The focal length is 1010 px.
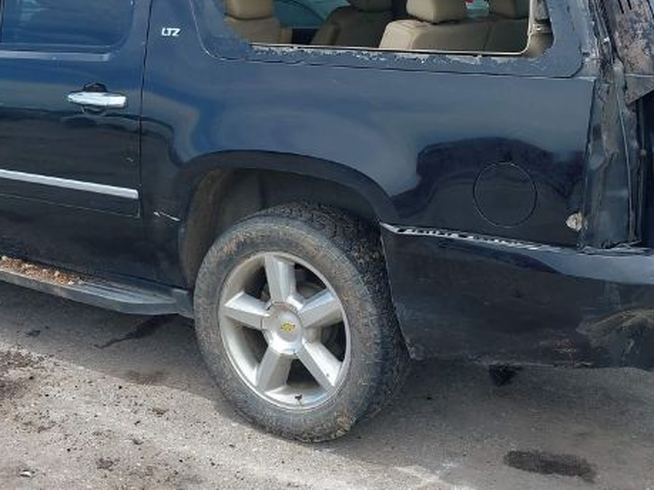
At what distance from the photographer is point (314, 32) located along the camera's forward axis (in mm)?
4891

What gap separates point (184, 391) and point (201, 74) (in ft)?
4.42

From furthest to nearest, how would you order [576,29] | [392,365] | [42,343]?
[42,343]
[392,365]
[576,29]

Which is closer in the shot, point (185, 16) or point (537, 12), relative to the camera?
point (537, 12)

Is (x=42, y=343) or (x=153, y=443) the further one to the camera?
(x=42, y=343)

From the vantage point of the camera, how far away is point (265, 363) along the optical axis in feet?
12.3

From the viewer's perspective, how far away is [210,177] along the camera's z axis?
377 centimetres

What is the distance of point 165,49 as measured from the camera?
3746 millimetres

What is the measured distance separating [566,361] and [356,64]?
1.17 meters

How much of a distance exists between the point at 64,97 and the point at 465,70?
169cm

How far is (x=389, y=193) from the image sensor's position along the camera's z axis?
326cm

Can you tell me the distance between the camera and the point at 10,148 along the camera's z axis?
4.20 m

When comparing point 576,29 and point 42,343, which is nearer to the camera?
point 576,29

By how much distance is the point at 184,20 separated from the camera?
3725 mm

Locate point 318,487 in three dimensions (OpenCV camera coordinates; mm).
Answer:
(-28, 811, 3471)

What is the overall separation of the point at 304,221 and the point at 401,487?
96 cm

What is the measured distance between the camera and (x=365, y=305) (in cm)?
344

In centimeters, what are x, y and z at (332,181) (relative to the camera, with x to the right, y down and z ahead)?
(2, -22, 348)

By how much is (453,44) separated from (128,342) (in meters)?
2.09

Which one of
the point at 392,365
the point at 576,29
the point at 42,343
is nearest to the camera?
the point at 576,29

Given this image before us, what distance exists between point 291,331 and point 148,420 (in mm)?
713

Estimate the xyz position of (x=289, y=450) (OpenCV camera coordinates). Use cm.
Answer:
(-13, 74, 372)

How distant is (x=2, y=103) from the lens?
4176mm
